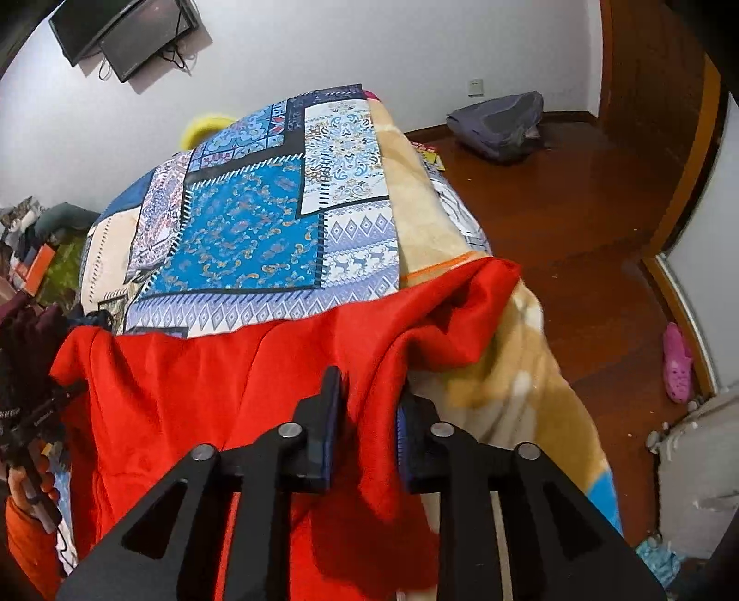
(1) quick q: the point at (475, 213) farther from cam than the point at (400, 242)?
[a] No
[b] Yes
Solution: b
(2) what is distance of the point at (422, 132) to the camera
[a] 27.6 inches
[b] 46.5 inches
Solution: b
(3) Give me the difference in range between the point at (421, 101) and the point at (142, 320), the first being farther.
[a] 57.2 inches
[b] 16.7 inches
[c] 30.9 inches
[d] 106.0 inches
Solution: c
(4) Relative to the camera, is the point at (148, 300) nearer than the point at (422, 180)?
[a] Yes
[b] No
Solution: a
